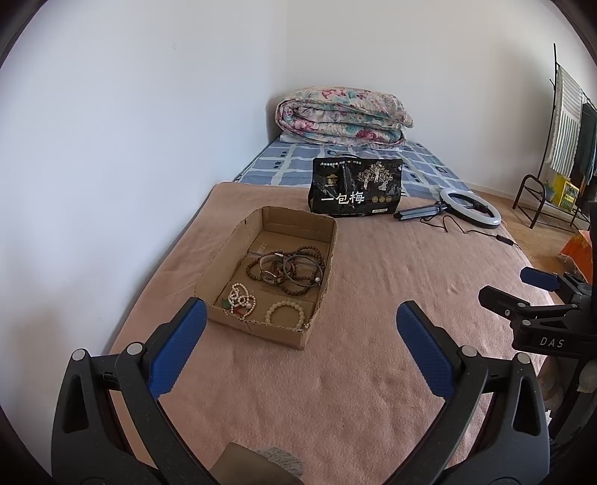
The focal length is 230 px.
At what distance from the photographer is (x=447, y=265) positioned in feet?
1.41

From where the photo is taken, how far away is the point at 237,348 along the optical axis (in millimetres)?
294

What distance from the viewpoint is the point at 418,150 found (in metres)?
1.30

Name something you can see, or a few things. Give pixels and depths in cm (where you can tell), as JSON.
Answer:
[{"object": "white bead string", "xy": [242, 296]}, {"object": "pink fuzzy blanket", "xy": [373, 373], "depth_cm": 26.2}, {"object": "white wall", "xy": [130, 149], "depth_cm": 31.2}, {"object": "folded flowery quilt", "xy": [341, 113], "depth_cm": 108.6}, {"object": "open brown cardboard box", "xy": [294, 238], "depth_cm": 49.1}, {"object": "watch", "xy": [269, 266]}]

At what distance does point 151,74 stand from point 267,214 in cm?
39.9

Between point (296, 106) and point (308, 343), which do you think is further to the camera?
point (296, 106)

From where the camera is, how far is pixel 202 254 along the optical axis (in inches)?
17.55

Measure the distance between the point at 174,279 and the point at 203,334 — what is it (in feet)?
0.46

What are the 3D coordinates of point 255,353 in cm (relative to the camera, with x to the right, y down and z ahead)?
(-6.1, 16.7, 28.9)

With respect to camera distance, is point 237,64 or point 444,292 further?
point 237,64

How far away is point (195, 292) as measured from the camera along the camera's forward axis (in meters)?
0.29

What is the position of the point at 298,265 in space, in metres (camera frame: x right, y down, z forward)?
(-0.001, 0.057, 0.425)

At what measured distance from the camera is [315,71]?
1331mm

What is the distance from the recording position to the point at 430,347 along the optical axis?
0.07 meters

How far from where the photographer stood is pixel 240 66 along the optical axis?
0.67m

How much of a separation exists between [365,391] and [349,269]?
0.760 feet

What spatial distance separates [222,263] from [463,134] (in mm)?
2011

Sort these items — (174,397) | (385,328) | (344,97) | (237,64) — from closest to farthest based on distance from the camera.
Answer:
(174,397) < (385,328) < (237,64) < (344,97)
